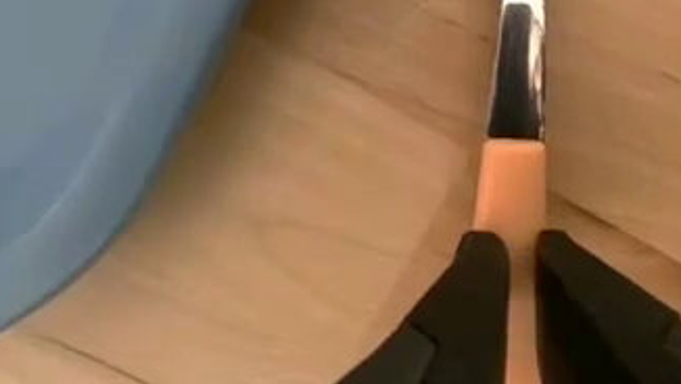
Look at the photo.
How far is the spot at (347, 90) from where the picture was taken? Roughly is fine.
4 in
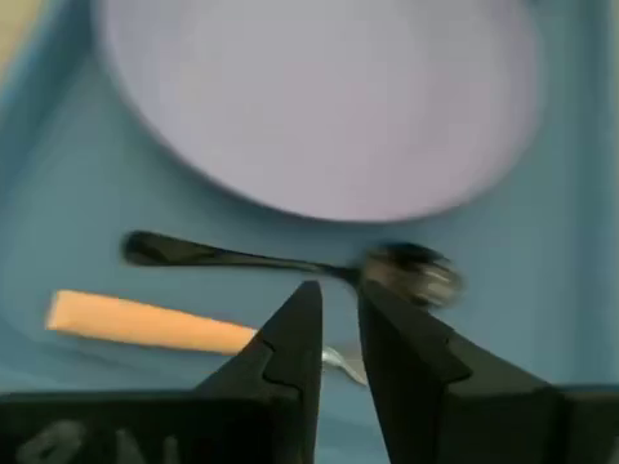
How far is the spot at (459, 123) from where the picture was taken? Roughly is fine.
10 in
